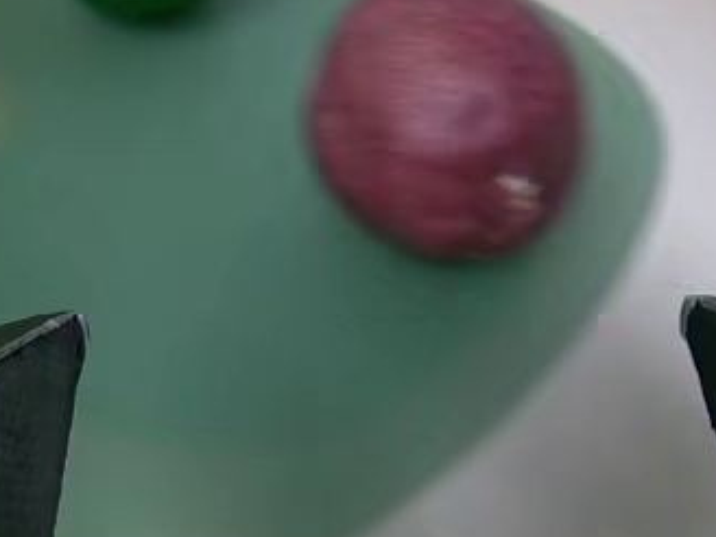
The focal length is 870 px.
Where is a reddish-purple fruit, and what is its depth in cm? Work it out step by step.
Location: (446, 136)
Opposite edges: (323, 68), (578, 160)
Size in pixels = √((578 − 323)² + (160 − 68)²) = 271 px
Actual size ≈ 5.5 cm
Depth = focal length × actual size / size in pixels = 870 × 5.5 / 271 = 17.7 cm
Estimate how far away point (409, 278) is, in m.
0.193
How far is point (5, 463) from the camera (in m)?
0.075
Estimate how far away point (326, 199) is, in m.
0.207
